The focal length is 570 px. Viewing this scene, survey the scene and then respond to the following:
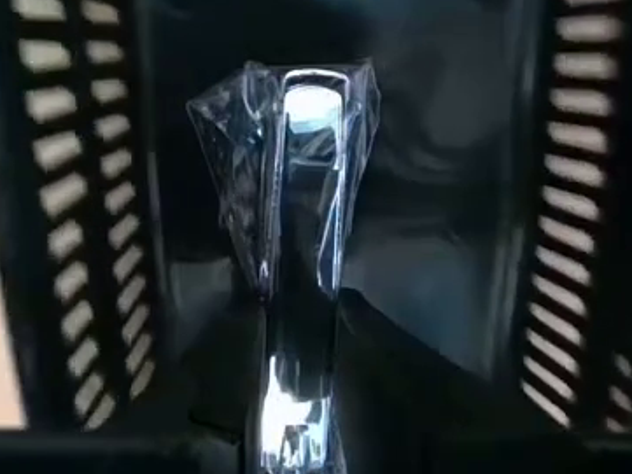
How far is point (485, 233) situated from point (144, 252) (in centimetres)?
7.9

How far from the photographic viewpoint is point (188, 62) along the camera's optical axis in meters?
0.118

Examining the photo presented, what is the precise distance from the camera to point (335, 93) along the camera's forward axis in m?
0.091

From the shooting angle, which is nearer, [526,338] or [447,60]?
[447,60]

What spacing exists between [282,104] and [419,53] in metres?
0.048

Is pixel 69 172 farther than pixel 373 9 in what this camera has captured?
No

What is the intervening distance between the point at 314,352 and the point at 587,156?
75mm

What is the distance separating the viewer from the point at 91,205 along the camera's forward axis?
0.334 ft

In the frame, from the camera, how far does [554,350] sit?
0.469 feet

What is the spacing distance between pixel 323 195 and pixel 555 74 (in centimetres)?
6.8

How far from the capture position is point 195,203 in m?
0.127

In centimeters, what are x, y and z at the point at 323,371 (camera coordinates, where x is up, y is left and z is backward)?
(-2.4, -0.1, -10.2)

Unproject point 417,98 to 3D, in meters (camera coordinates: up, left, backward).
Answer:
(0.030, -0.022, -0.127)

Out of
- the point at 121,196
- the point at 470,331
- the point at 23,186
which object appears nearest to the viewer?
the point at 23,186

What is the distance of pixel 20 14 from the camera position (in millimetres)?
80

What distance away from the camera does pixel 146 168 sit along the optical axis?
0.122 m

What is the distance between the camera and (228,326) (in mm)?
88

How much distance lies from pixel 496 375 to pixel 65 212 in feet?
0.368

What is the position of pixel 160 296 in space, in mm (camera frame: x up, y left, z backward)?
(-14, 37, -131)

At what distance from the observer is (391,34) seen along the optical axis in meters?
0.123

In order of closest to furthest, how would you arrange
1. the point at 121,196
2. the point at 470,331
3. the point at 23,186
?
the point at 23,186
the point at 121,196
the point at 470,331

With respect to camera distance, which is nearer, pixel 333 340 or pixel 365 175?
pixel 333 340

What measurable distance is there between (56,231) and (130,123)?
0.112 ft
